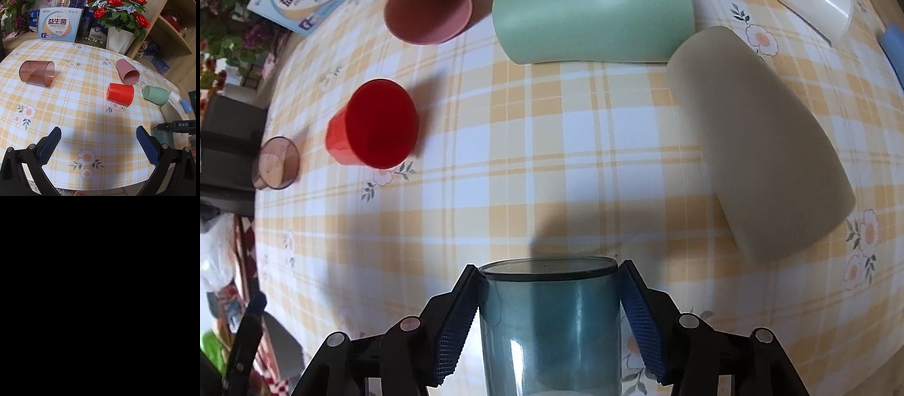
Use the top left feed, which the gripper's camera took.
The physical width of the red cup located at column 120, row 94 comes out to 3 inches.
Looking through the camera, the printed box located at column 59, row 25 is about 15 inches away.
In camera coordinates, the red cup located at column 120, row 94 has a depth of 9 inches.
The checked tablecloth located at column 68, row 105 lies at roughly 9 inches from the camera.
